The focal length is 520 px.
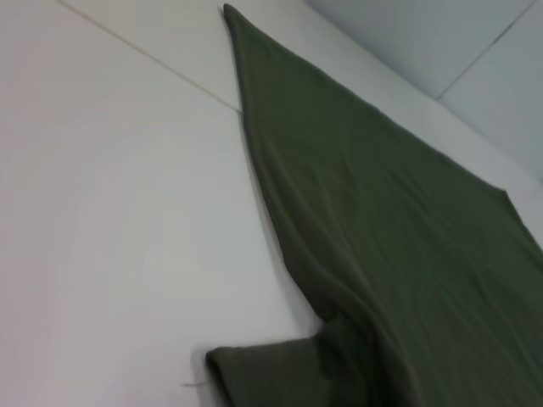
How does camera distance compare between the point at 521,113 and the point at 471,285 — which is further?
the point at 521,113

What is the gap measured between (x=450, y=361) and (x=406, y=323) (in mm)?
37

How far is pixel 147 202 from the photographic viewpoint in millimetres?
258

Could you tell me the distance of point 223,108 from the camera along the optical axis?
39.6 cm

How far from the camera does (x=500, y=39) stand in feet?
3.31

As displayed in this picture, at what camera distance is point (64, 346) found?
176 millimetres

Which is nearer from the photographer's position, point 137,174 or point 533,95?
point 137,174

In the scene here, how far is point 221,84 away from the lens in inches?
16.71

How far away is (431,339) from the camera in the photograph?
34.4 cm

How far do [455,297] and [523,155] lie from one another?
0.90 metres

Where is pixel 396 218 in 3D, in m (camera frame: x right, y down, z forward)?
(0.116, 0.010, 0.459)

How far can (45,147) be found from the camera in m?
0.24

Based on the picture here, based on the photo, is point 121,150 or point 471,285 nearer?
point 121,150

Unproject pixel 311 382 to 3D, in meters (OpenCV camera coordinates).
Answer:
(0.021, 0.082, 0.240)

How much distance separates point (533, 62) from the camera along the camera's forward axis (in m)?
1.04

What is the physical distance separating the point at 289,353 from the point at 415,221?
0.28 meters

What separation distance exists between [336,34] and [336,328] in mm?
716
